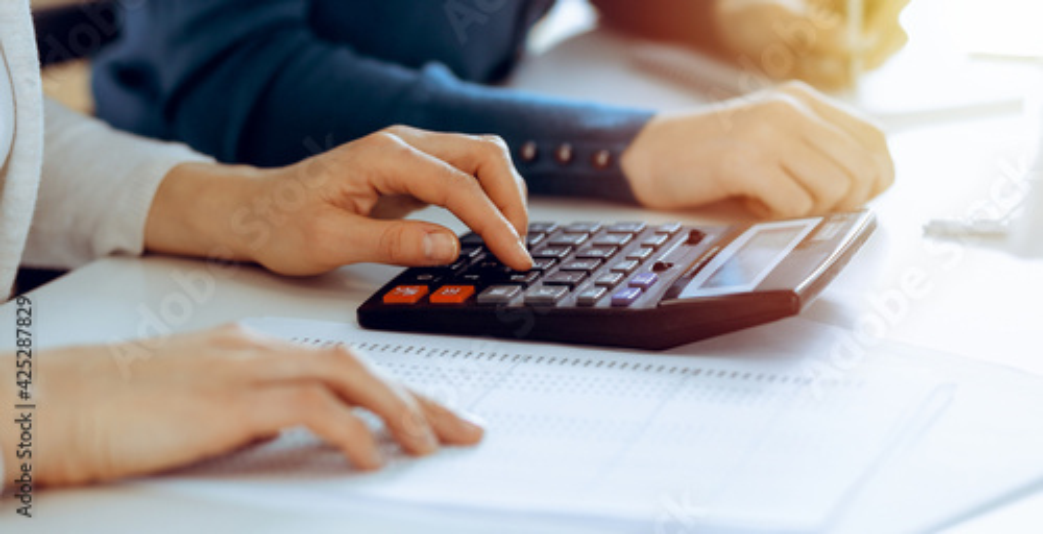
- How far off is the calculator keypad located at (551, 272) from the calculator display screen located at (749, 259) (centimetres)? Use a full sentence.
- A straight line from the calculator display screen located at (749, 259) to the calculator keypad located at (551, 272) would be 6.9 centimeters long.
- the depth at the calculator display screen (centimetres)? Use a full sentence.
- The depth of the calculator display screen is 58.7 centimeters.
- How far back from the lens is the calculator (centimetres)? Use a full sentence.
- From where the picture was taken, the calculator is about 58.6 centimeters away.
